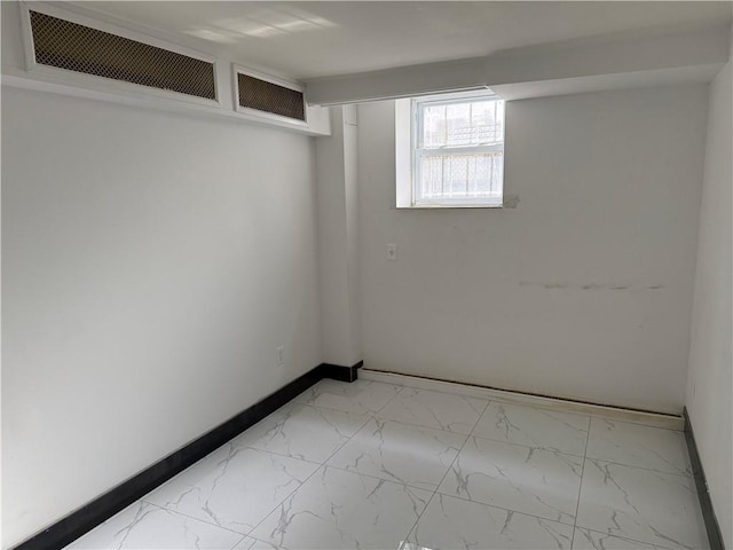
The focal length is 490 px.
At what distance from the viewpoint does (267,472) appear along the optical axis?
2561 mm

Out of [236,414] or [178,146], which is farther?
[236,414]

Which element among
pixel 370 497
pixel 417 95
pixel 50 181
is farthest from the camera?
pixel 417 95

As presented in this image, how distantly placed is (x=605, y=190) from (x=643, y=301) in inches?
27.5

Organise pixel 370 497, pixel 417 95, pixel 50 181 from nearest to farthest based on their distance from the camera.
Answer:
pixel 50 181 → pixel 370 497 → pixel 417 95

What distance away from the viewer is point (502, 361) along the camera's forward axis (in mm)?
3377

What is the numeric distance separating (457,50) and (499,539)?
228 centimetres

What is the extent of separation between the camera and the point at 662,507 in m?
2.21

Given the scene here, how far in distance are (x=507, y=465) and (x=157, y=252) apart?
82.2 inches

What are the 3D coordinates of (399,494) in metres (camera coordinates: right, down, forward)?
(0.16, 1.05, 2.36)

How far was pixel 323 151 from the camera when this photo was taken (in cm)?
352

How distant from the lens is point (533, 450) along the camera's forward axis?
2.72m

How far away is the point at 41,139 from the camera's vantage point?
6.13ft

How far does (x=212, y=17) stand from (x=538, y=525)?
2.52 m

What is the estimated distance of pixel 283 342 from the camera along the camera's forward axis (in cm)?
335

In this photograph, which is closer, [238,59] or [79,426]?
[79,426]

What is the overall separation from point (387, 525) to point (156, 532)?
1.00 meters

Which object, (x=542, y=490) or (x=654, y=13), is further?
(x=542, y=490)

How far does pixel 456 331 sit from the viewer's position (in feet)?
11.5

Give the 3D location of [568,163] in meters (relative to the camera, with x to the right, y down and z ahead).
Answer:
(1.23, -0.68, 2.98)

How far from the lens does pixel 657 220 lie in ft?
9.27

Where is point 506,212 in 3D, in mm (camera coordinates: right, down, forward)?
(910, -405, 3191)

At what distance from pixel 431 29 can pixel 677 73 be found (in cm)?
126
